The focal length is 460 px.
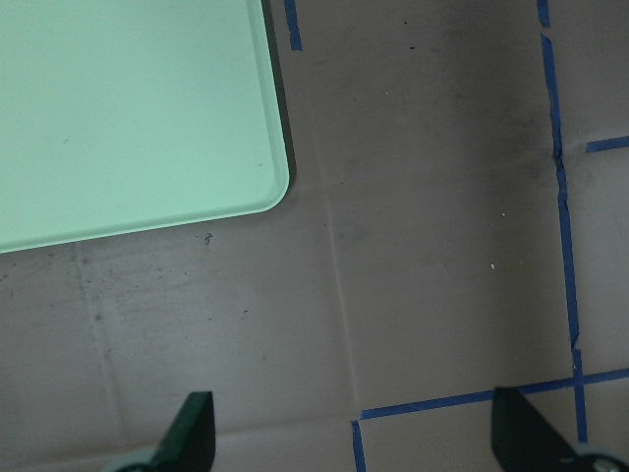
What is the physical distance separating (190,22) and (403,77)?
0.21m

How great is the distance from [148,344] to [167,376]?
3.8 cm

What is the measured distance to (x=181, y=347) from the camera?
0.46 m

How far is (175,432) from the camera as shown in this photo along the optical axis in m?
0.12

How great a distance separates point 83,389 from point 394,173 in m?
0.39

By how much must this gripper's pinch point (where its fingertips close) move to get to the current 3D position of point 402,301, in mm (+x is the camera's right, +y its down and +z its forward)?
(75, 7, 302)

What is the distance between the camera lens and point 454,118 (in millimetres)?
440

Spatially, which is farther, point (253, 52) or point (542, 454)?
point (253, 52)

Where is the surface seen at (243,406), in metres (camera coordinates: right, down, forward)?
(-0.075, 0.175, 0.473)

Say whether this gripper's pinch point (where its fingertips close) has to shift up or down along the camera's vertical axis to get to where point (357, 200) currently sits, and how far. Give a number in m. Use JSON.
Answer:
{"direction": "up", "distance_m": 0.095}

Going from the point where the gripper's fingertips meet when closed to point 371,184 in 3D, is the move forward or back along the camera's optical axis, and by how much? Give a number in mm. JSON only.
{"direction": "forward", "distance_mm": 286}

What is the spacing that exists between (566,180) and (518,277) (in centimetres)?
10.7

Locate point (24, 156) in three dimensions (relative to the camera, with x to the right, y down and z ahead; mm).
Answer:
(-279, -77, 435)

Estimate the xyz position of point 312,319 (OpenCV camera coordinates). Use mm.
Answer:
(-4, 83, 463)

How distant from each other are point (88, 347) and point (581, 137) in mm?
532

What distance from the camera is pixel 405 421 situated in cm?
47.9

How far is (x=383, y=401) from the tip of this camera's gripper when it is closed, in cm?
34.0

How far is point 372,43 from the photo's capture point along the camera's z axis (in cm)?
43.0

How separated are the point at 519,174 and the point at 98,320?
443mm

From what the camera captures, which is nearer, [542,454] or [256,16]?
[542,454]

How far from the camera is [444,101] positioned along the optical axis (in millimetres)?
438

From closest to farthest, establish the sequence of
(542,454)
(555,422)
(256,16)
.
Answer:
(542,454) < (256,16) < (555,422)

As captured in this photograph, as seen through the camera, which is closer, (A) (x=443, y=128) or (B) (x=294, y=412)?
(A) (x=443, y=128)

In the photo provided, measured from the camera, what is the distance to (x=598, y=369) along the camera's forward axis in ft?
1.56

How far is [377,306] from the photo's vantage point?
1.518 ft

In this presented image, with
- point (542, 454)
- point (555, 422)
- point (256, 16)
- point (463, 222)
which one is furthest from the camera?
point (555, 422)

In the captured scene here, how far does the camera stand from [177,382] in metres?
0.47
